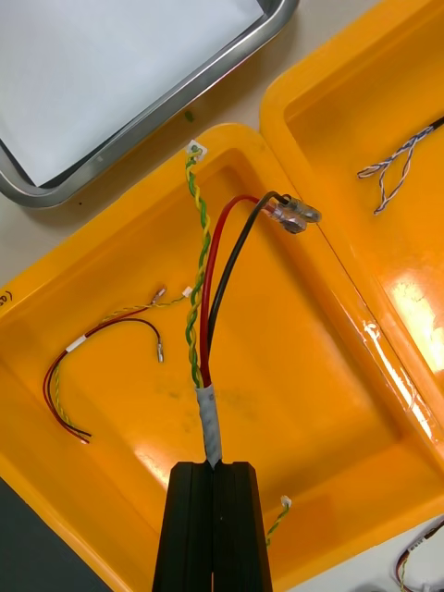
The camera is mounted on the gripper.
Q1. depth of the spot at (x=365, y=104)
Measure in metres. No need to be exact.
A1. 0.27

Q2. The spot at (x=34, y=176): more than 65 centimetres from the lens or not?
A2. No

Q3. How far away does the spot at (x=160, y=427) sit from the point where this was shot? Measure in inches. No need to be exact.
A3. 14

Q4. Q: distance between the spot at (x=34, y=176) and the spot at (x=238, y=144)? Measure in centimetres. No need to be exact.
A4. 17

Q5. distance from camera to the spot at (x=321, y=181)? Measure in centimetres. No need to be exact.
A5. 29

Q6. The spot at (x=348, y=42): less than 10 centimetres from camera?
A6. No

